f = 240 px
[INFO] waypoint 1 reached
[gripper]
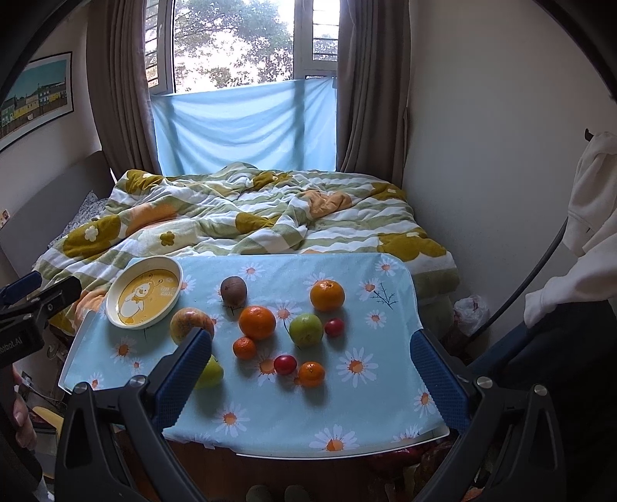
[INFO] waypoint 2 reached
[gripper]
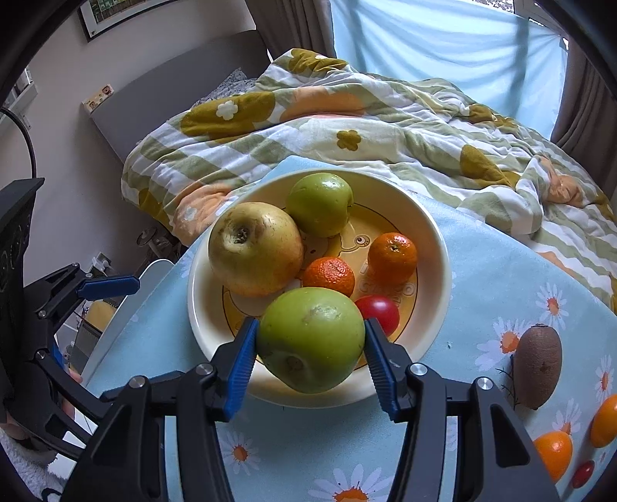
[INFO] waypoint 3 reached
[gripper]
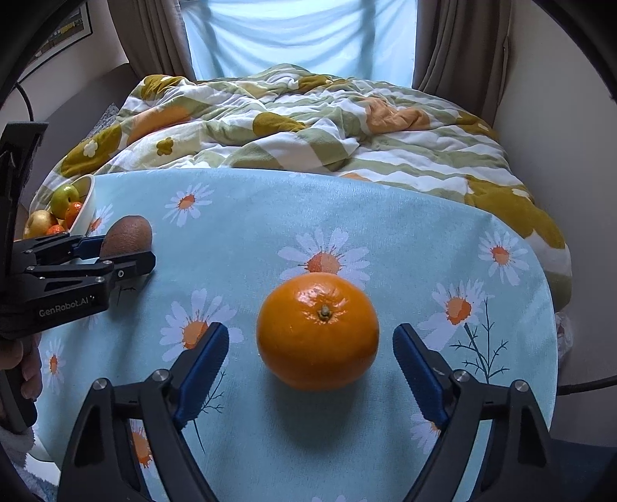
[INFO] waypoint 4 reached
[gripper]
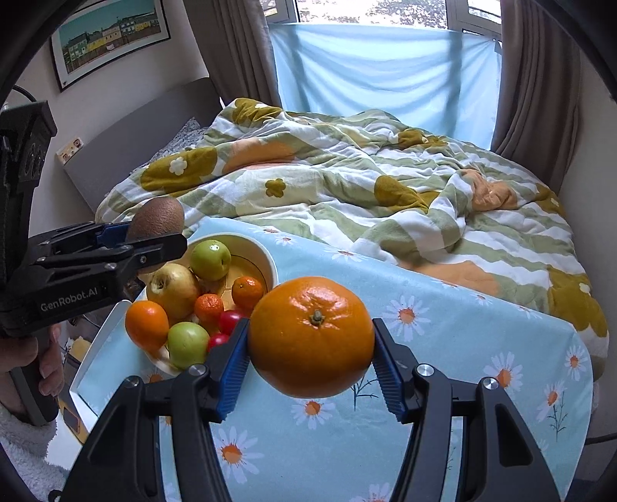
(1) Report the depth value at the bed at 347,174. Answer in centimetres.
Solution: ~67.0 centimetres.
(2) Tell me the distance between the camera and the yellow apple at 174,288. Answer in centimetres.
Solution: ~24.0 centimetres.
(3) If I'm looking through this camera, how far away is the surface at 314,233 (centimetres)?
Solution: ~54.8 centimetres.
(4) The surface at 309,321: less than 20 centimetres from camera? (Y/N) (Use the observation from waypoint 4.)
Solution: Y.
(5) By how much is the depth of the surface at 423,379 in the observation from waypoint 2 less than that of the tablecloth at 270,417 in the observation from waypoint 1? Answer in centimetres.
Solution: 20.8 centimetres.
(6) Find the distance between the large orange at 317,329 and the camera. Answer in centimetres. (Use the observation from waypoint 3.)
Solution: ~9.0 centimetres.
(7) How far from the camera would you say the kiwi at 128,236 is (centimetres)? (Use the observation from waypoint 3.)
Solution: ~14.6 centimetres.
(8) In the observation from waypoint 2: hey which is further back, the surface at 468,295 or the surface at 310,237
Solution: The surface at 310,237.
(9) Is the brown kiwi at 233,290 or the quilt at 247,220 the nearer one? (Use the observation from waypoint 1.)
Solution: The brown kiwi.
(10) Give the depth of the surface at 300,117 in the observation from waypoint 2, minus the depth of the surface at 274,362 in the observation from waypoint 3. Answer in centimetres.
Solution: 54.0 centimetres.
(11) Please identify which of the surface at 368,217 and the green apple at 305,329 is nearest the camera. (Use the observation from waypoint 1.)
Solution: The green apple at 305,329.
